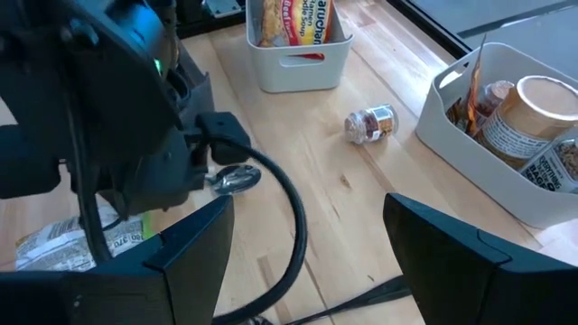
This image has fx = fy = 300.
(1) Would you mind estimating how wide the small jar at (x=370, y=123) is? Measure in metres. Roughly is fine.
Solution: About 0.04 metres, judging by the image.
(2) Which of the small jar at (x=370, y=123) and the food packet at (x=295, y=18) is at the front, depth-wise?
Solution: The small jar sits closer.
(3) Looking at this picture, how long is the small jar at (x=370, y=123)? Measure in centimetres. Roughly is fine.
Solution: It's 6 centimetres long.
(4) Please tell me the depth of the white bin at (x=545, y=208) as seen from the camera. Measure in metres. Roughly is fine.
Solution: 0.28 metres.
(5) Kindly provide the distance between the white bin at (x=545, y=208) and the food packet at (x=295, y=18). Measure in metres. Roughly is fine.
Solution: 0.38 metres or so.
